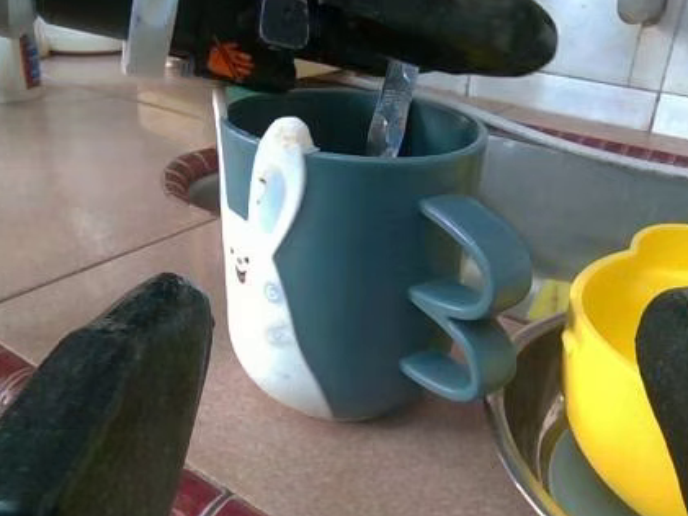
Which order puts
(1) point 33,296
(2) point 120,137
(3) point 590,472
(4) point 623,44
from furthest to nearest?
(4) point 623,44 → (2) point 120,137 → (1) point 33,296 → (3) point 590,472

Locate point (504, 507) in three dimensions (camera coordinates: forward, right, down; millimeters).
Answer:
(185, 46, 72)

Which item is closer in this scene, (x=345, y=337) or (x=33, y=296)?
(x=345, y=337)

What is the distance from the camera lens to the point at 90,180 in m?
0.417

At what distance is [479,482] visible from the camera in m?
0.194

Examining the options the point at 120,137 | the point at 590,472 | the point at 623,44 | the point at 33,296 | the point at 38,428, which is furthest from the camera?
the point at 623,44

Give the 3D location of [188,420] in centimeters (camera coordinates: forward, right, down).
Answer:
(9.2, -2.2, 2.3)

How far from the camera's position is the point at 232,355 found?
9.84 inches

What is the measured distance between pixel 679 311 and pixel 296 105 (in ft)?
0.487

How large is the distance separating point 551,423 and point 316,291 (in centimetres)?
8.4

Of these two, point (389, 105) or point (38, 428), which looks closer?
point (38, 428)

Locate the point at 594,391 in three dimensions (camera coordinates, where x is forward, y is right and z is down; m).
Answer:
(0.160, 0.062, 0.033)

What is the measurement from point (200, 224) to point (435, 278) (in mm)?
210

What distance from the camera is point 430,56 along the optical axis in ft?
0.637

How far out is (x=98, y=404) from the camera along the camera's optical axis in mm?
65

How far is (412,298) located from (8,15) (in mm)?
120

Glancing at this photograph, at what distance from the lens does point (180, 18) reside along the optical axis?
0.548 feet

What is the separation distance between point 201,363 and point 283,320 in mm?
91

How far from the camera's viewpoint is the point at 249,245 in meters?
0.184

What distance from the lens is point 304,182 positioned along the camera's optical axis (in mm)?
164

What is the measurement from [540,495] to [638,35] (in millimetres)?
544

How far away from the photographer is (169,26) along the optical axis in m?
0.165

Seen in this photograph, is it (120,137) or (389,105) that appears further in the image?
(120,137)
